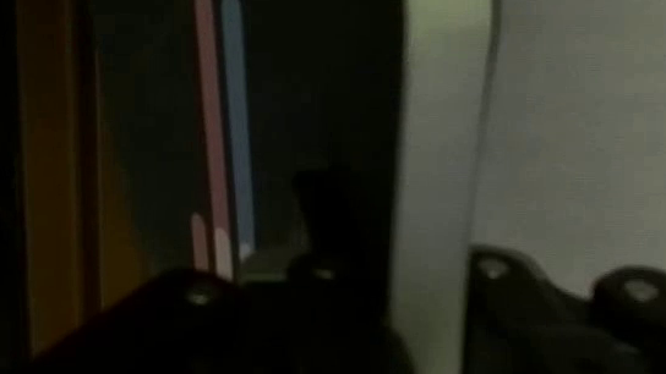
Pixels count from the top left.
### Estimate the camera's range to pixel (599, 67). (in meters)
0.346 m

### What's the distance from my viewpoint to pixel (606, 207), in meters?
0.358 m

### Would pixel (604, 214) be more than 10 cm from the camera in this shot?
yes

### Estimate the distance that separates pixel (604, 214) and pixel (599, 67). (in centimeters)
5.6 cm

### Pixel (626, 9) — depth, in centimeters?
33.7 cm

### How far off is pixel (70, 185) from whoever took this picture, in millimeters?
384 mm

